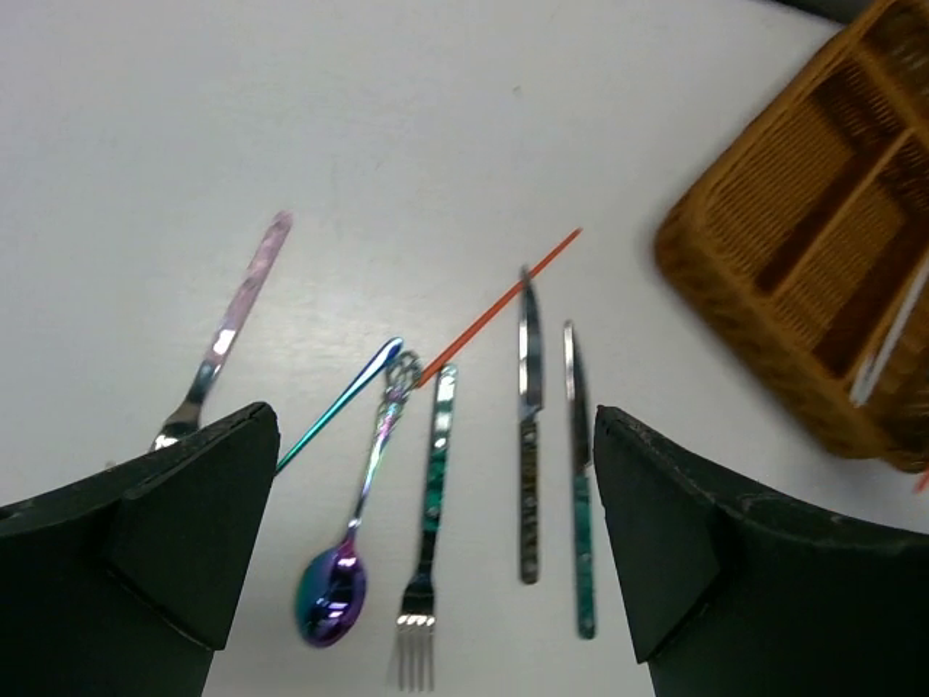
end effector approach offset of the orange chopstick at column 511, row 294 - 23.3 cm
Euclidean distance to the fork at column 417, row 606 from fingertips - 28.1 cm
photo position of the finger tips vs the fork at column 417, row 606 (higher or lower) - Higher
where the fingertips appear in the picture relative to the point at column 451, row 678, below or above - Above
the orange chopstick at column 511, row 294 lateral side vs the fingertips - Right
